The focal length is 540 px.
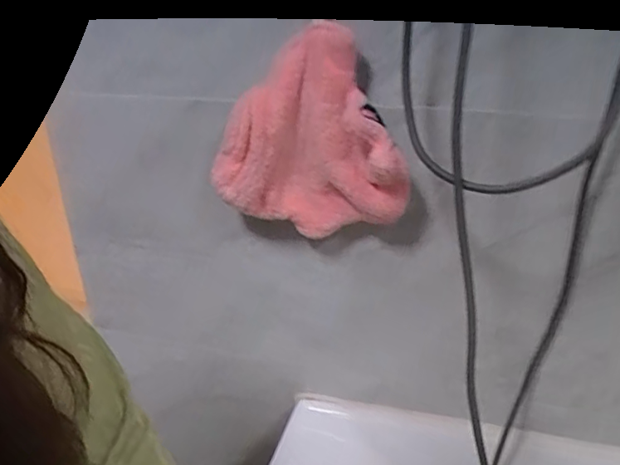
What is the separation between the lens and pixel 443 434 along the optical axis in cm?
55.5

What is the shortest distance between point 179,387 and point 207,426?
0.065 metres

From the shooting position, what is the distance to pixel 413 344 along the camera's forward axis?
56.8 cm

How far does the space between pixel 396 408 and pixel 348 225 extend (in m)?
0.221

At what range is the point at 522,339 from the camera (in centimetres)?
54.1

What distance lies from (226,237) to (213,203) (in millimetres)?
40

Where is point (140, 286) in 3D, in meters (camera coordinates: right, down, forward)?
(-0.204, 0.065, 0.654)

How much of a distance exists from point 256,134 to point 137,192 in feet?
0.638

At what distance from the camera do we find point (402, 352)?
1.880 feet

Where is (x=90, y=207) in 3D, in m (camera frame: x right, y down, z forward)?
(-0.251, -0.029, 0.621)

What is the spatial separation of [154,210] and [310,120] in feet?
0.719

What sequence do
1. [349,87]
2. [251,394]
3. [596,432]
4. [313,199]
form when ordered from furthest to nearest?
[251,394] → [596,432] → [313,199] → [349,87]

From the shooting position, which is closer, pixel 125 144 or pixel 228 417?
pixel 125 144

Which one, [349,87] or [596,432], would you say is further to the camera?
[596,432]

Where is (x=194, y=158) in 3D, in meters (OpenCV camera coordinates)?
(-0.114, -0.073, 0.535)

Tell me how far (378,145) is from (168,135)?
0.224 m

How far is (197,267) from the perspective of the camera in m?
0.605

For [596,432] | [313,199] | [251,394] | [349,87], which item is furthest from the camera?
[251,394]

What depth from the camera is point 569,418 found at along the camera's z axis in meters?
0.561

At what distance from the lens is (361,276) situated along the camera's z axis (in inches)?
22.04

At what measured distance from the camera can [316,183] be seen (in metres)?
0.496

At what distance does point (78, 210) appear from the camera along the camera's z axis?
62.7 cm

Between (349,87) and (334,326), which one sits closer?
(349,87)
